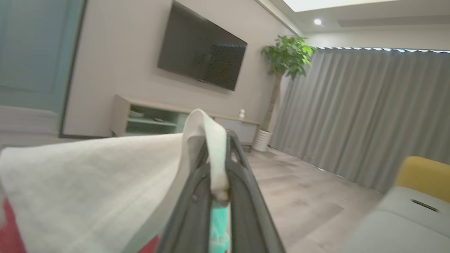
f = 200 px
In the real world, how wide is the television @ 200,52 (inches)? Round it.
Around 28 in, I'd say.
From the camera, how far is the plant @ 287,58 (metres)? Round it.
3.22 m from the camera.
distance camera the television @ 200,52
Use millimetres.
2475 mm or so.
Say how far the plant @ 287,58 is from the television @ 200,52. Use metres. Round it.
About 1.51 m.
